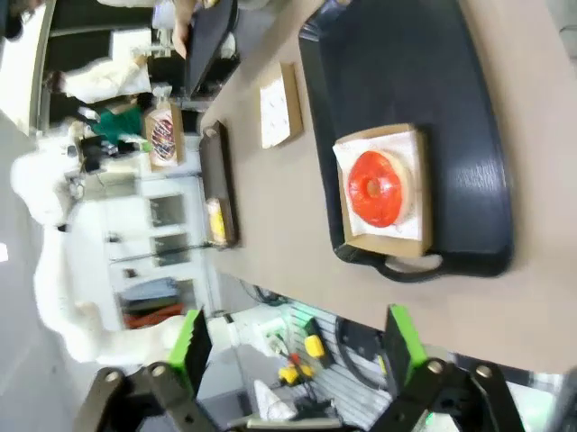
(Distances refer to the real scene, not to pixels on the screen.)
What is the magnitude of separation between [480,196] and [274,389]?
3.522ft

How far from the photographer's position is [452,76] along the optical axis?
0.29 m

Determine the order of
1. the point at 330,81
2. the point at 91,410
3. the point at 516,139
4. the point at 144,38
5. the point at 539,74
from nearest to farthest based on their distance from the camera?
1. the point at 91,410
2. the point at 539,74
3. the point at 516,139
4. the point at 330,81
5. the point at 144,38

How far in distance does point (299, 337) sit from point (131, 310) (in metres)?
3.47

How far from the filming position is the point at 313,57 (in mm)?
475

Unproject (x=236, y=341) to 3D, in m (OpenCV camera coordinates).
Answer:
(-0.184, 0.388, 1.016)

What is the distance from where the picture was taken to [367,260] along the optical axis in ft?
1.40

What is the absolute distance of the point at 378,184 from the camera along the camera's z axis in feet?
1.20

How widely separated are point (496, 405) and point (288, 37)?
2.070 feet

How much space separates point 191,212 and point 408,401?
173.36 inches

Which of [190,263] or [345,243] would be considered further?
[190,263]

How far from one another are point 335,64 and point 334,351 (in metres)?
0.71

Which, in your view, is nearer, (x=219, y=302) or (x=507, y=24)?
(x=507, y=24)

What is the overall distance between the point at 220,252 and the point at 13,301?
9.620 feet

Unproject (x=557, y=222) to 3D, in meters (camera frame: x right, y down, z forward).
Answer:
(0.233, -0.001, 0.221)

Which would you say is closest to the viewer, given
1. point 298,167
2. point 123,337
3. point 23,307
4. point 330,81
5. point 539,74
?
point 539,74

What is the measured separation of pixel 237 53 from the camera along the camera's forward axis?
110.82 inches

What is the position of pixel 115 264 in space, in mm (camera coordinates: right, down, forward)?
(-2265, 523, 3755)

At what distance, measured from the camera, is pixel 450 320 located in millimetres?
343

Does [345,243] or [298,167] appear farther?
[298,167]

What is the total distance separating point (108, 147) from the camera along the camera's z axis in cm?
65.0

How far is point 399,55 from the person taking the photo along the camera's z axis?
0.34 metres

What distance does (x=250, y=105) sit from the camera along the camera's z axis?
74.8cm
